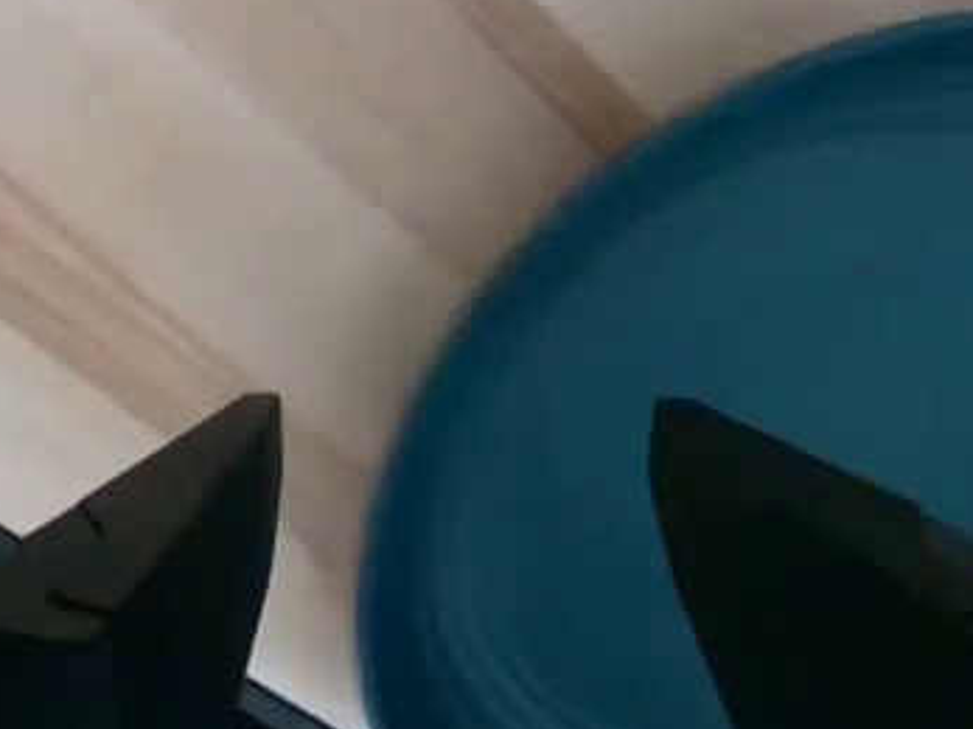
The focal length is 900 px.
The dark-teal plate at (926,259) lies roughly 112 mm from the fingertips.
